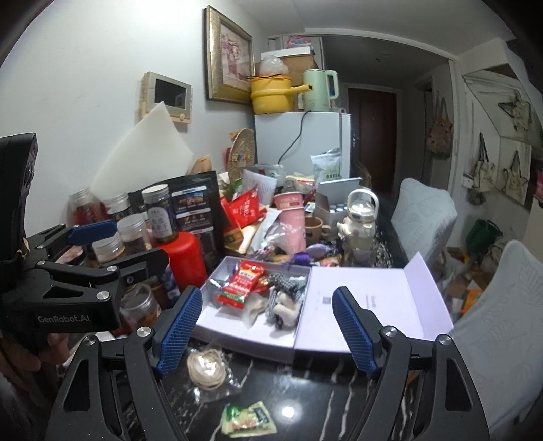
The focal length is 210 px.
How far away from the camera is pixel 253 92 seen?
932 millimetres

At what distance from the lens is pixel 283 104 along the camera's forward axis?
36.90 inches

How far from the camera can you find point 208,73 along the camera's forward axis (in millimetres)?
650

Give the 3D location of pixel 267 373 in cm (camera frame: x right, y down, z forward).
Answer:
(0.1, 24.7, 30.2)

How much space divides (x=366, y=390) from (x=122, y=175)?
69.8cm

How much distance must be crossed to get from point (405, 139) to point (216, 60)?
11.333ft

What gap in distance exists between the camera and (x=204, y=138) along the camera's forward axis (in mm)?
776

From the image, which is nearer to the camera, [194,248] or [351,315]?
[351,315]

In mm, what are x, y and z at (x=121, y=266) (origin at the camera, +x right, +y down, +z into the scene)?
(-89, 22, 104)

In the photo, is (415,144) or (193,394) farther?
(415,144)

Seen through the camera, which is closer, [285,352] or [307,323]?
[285,352]

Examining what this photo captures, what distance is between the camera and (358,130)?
3.208m

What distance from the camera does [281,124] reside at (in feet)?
3.270

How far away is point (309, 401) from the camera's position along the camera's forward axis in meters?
0.246

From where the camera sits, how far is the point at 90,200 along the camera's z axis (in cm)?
33.6

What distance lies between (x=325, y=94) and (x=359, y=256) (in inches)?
34.74

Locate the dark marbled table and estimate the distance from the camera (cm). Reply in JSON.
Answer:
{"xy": [306, 400], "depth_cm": 24.9}

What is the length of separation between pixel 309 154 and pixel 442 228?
0.770 metres
